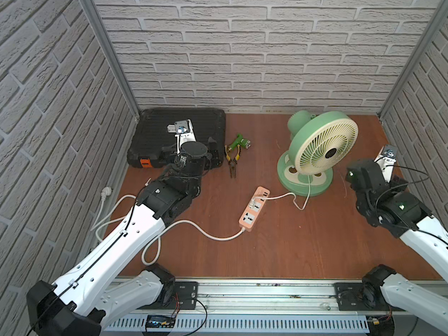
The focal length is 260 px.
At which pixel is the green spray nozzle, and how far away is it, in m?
(239, 140), 1.092 m
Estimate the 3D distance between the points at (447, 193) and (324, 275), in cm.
50.1
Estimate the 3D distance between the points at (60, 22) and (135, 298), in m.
0.772
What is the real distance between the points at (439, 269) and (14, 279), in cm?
92.0
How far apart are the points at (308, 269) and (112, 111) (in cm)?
94.1
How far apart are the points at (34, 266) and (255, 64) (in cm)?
95.2
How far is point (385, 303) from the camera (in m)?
0.644
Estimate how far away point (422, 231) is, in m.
0.471
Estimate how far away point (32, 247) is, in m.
0.668
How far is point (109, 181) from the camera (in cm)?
104.8
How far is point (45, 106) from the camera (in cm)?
69.5
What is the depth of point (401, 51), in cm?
102.0
